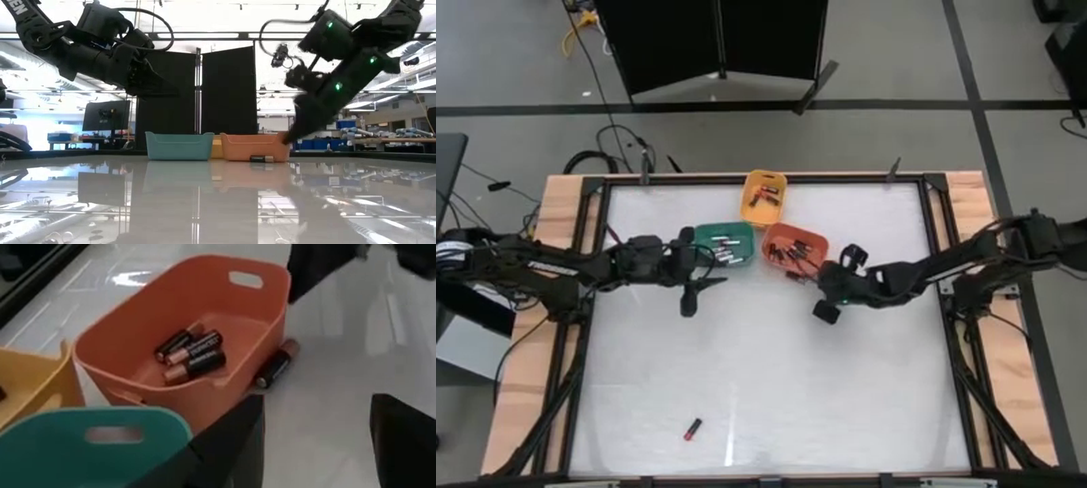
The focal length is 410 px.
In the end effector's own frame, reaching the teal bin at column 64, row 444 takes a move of 5.0 in left, 2.8 in down and 3.5 in forward.
